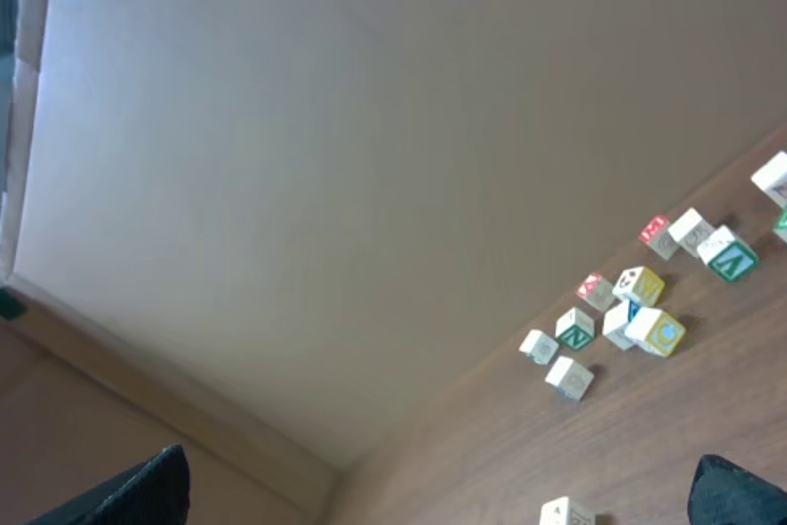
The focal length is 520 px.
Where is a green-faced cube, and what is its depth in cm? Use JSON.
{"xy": [728, 256], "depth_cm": 41.5}
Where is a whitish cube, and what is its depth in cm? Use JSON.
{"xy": [782, 179], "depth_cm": 40.6}
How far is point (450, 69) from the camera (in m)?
0.572
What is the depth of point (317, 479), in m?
1.103
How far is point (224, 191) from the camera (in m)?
0.756
